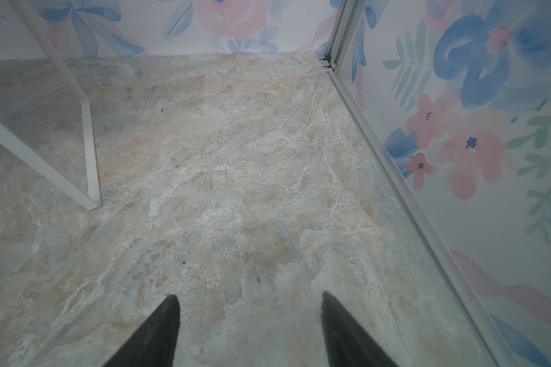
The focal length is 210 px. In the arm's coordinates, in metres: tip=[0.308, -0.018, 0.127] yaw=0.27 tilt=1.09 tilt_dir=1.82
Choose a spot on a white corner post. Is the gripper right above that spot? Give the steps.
White corner post: at (2, 139)
Going straight down, the gripper lands at: (242, 326)
Offset right in the picture ≈ -0.176 m
Offset up in the picture ≈ 0.102 m
Picture right, in the arm's axes = (cos(yaw), sin(yaw)) = (cos(0.27), sin(0.27)) = (0.964, 0.267)
Picture up, in the arm's axes = (-sin(yaw), cos(yaw)) = (-0.267, 0.964)
Move = offset right × picture right + offset up × picture up = -0.176 × (0.964, 0.267) + 0.102 × (-0.267, 0.964) = (-0.197, 0.051) m
Goal = tip + move = (0.308, -0.018) + (-0.197, 0.051) = (0.111, 0.033) m
Distance to move = √((-0.197)² + 0.051²) = 0.203 m
Lined up (within 0.02 m)? 0.203 ≥ 0.02, so no
